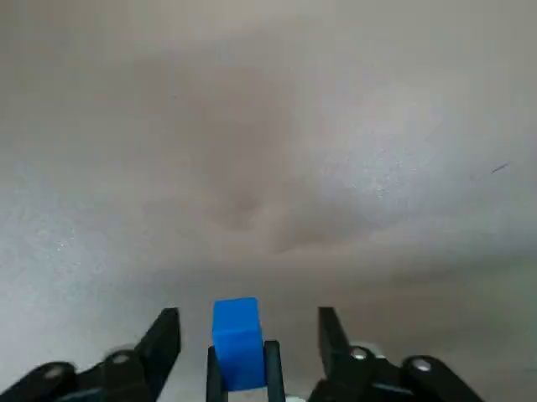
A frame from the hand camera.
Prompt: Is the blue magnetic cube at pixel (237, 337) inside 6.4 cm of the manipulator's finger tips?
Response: Yes.

